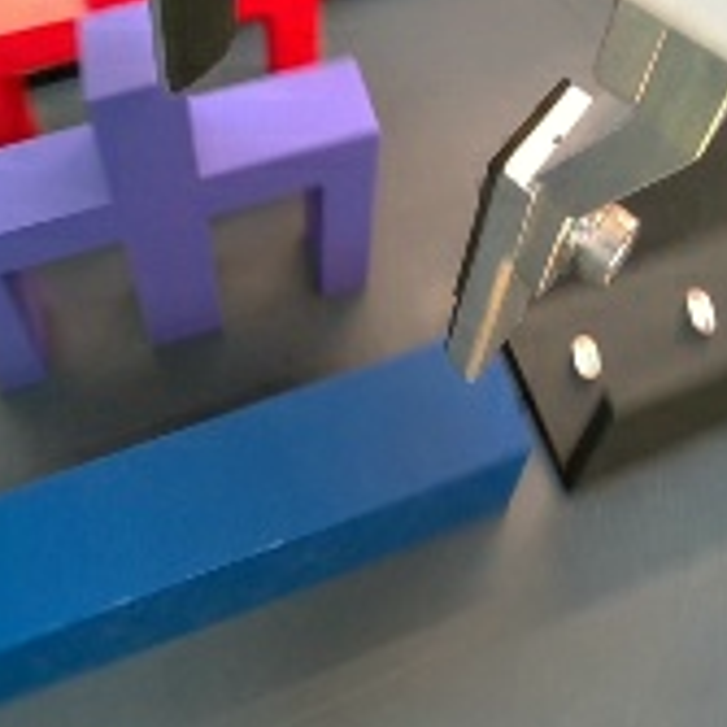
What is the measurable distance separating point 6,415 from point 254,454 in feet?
0.37

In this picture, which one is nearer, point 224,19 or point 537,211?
point 537,211

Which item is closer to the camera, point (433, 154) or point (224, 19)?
point (224, 19)

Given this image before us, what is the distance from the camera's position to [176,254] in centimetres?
24.0

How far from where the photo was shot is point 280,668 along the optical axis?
0.738 ft

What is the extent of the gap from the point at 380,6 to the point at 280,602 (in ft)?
0.81

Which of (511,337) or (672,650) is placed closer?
(672,650)

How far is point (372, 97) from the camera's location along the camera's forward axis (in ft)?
1.10

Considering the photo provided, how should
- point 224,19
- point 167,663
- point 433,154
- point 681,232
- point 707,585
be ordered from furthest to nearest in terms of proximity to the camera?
1. point 433,154
2. point 681,232
3. point 707,585
4. point 167,663
5. point 224,19

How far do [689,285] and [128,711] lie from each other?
24.6cm

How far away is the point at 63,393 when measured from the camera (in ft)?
0.85

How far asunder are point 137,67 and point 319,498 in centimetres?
11.2

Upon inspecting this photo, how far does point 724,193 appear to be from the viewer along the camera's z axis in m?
0.30

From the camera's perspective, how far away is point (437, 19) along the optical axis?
36.3cm

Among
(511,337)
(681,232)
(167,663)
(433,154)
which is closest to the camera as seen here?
(167,663)

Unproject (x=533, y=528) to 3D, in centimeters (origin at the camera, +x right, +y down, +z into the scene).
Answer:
(5.9, 4.3, 25.2)

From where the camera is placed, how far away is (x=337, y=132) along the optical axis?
23.1 cm

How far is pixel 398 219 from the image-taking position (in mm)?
305

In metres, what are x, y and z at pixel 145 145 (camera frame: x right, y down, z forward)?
(-0.068, -0.051, 0.203)

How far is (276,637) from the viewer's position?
0.23 m

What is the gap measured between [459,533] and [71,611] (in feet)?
0.43

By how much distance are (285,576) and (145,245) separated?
98mm

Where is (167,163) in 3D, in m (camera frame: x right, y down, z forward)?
(-0.063, -0.048, 0.211)
